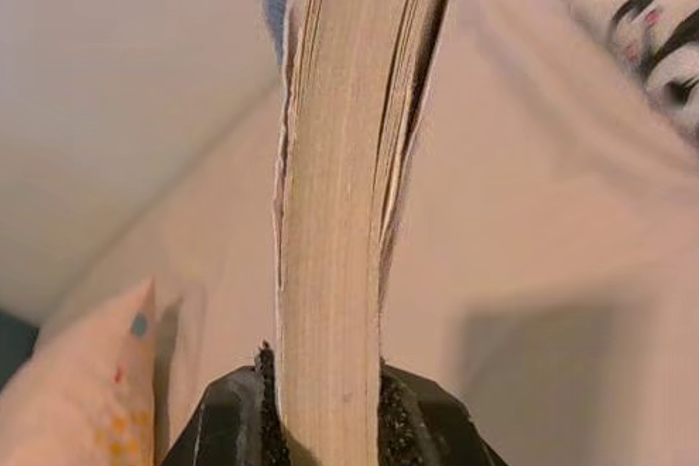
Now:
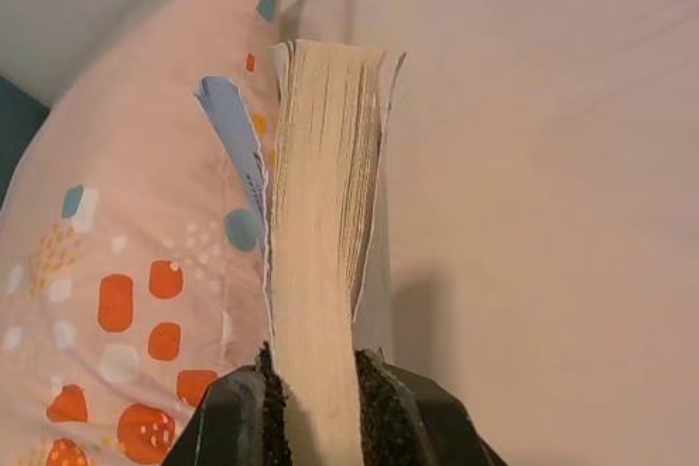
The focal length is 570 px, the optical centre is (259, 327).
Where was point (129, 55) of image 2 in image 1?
[45, 364]
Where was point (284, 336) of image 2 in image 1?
moved
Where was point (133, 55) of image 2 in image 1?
[47, 365]
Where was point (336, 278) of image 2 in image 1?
moved
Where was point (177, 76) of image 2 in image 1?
[67, 390]
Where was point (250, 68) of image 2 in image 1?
[119, 378]
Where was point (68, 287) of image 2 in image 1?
out of view
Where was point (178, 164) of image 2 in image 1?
out of view
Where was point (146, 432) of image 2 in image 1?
out of view
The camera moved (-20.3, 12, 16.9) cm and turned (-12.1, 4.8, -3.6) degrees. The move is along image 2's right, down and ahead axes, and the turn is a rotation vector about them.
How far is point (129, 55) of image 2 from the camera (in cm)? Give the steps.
In image 1: (45, 364)
Lens distortion: small
Without the rotation = (45, 364) rotated by (12.1, -4.8, 3.6) degrees = (-12, 226)
Shift in y = 226 − 55 = 171 px
Pixels from centre = 226 − 327 = -101 px
Depth = (focal length × move down − pixels from centre × move ahead) / shift = (570 × 12 − (-101) × 16.9) / 171 = (6840 − (-1706.9)) / 171 = 8546.9 / 171 = 50.0 cm
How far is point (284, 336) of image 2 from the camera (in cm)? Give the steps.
In image 1: it moved, so can't triangulate
Depth ≈ 10.1 cm
